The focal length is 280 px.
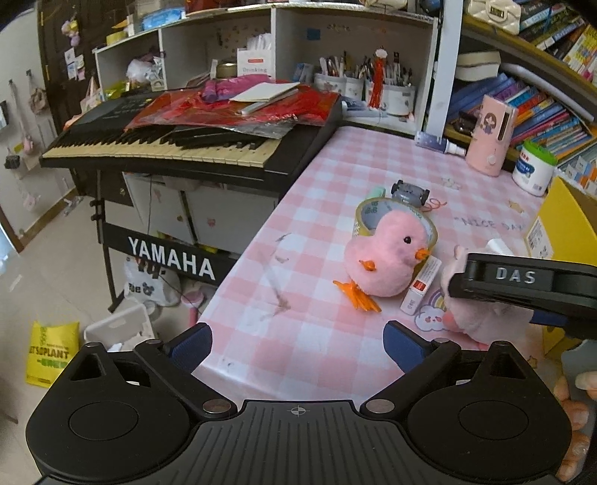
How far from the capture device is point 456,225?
13.41 inches

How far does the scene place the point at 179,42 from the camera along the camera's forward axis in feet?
2.159

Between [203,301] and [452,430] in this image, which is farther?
[203,301]

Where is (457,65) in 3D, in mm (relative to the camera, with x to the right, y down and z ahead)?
(354, -432, 442)

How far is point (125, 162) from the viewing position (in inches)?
19.12

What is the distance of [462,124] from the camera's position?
526 mm

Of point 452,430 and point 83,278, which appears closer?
point 452,430

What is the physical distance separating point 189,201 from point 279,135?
76.6cm

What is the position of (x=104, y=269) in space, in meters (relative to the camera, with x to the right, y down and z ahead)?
(-1.040, 0.065, 1.225)

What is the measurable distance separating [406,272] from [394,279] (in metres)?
0.011

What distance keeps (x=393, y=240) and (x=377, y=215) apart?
4.46 inches

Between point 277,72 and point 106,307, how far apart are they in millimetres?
1204

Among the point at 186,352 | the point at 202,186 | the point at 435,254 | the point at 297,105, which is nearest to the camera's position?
the point at 186,352

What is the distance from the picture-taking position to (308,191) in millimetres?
379

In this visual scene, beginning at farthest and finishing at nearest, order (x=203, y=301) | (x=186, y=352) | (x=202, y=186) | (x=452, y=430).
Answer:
(x=203, y=301)
(x=202, y=186)
(x=186, y=352)
(x=452, y=430)

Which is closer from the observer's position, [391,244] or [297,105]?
[391,244]

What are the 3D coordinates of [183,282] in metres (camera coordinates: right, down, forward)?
(-0.497, 0.104, 1.114)

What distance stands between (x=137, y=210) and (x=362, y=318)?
1.327m

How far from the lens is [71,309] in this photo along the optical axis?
1.041m

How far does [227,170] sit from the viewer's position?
436 mm

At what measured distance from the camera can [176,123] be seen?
448 mm

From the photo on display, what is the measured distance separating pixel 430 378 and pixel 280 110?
0.513m

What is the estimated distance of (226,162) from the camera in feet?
1.392
